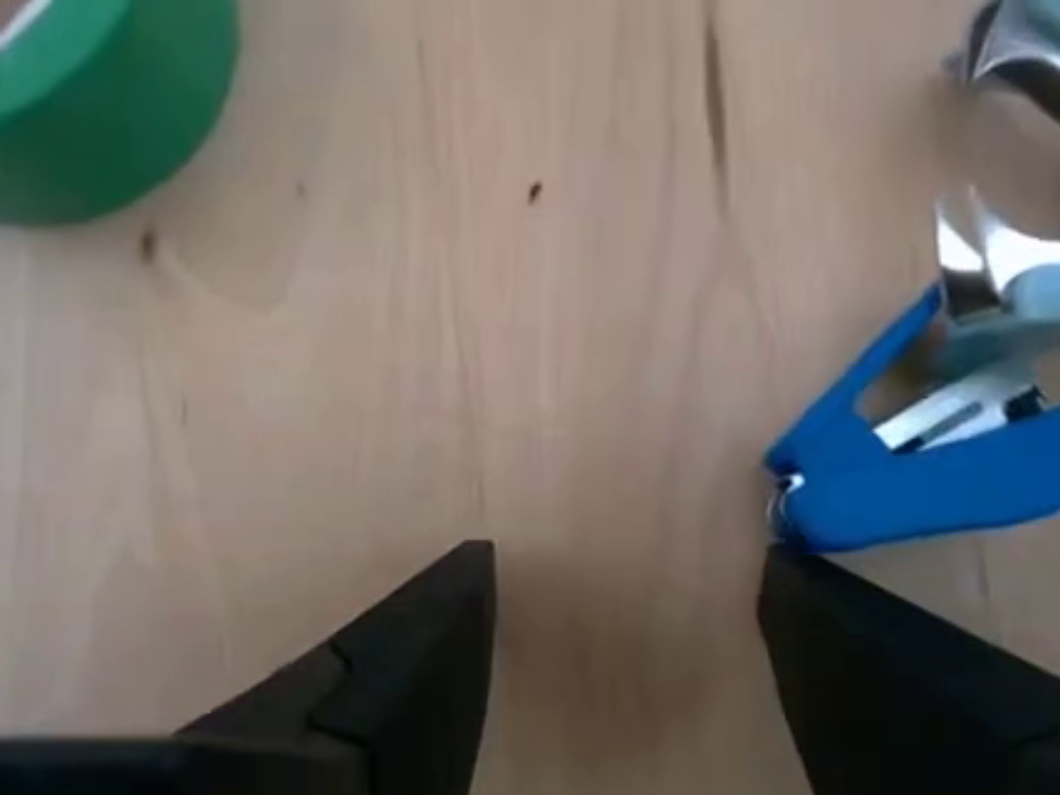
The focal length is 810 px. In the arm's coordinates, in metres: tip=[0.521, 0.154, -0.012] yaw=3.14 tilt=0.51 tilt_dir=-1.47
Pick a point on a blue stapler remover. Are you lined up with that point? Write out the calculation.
Blue stapler remover: pixel (981, 459)
Spot straight below the gripper: (642, 581)
Gap right in the picture ≈ 0.037 m
Gap up in the picture ≈ 0.014 m
Picture right, in the arm's axes = (cos(yaw), sin(yaw)) = (cos(3.14), sin(3.14)) = (-1.000, 0.002)
Picture up, in the arm's axes = (-sin(yaw), cos(yaw)) = (-0.002, -1.000)
Move = gap right × picture right + gap up × picture up = 0.037 × (-1.000, 0.002) + 0.014 × (-0.002, -1.000) = (-0.037, -0.014) m
Target = tip + move = (0.521, 0.154) + (-0.037, -0.014) = (0.484, 0.140) m
Distance to move = √((-0.037)² + (-0.014)²) = 0.040 m
Lined up (within 0.02 m)? 0.040 ≥ 0.02, so no
